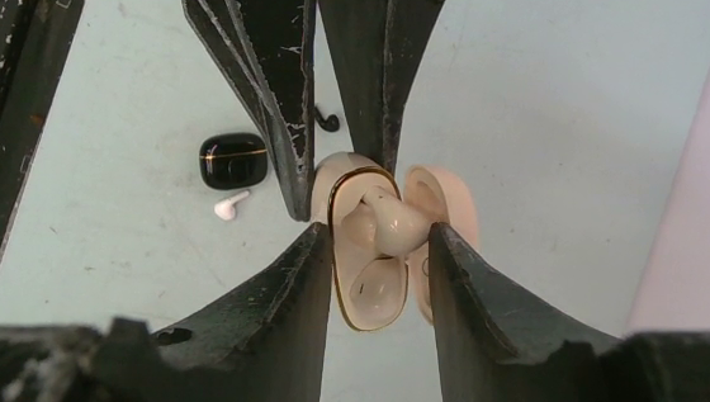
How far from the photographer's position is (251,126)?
1.492ft

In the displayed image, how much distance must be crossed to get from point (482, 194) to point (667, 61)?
0.32 metres

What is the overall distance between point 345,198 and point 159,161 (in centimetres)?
31.7

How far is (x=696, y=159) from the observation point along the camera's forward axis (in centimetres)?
69.0

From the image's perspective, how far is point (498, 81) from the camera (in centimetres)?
55.1

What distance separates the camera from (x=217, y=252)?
1.531 ft

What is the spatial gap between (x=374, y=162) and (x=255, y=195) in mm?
323

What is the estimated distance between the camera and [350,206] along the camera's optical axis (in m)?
0.15

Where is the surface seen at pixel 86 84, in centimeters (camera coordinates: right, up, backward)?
(-19.4, 8.5, -39.8)

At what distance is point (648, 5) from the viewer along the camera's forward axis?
2.039 feet

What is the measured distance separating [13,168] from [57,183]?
0.03 meters

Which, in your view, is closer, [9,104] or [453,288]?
[453,288]

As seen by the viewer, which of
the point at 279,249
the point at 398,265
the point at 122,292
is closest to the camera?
the point at 398,265

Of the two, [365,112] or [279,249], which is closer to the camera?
[365,112]

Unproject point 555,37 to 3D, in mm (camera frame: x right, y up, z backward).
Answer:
(218, 177, -571)

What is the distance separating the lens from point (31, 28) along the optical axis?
37.7cm

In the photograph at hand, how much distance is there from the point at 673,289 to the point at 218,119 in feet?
1.96

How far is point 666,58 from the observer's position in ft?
2.14

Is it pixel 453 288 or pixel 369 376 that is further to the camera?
pixel 369 376

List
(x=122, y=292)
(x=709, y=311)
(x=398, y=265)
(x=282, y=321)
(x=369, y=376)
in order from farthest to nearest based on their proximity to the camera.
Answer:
(x=709, y=311) > (x=369, y=376) > (x=122, y=292) > (x=398, y=265) > (x=282, y=321)

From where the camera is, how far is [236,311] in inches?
3.44

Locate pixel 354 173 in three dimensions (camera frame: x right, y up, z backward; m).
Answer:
(0.000, 0.008, -0.153)

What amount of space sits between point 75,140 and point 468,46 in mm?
356
